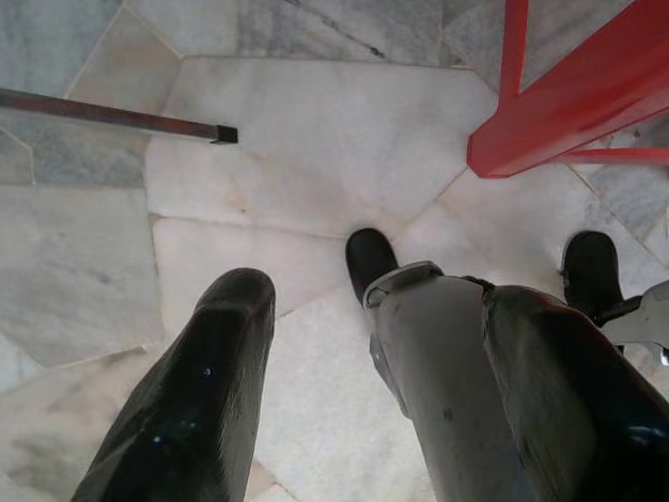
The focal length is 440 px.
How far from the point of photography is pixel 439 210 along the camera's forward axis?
630 mm

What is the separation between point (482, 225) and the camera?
0.629 m

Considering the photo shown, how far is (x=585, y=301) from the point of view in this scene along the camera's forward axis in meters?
0.587

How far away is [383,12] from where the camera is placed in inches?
24.03

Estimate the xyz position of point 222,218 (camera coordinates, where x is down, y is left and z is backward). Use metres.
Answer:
(-0.049, 0.164, -0.643)

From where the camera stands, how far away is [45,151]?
0.644 meters

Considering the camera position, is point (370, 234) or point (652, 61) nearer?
point (652, 61)

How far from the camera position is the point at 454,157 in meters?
0.623

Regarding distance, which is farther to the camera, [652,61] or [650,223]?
[650,223]

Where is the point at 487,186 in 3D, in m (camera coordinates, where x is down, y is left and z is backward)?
(-0.094, -0.223, -0.624)

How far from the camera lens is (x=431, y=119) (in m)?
0.620

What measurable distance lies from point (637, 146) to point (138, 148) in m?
0.718

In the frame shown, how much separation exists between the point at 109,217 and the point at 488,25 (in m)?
0.617

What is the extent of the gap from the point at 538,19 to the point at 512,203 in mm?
261

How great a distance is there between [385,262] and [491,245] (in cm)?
16.3

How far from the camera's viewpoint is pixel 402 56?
61.4 cm

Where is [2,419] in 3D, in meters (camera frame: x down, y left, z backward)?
(0.263, 0.519, -0.684)

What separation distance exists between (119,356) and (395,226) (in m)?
0.465

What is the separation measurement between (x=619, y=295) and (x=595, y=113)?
33.6 cm

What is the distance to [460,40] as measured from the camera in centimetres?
60.8
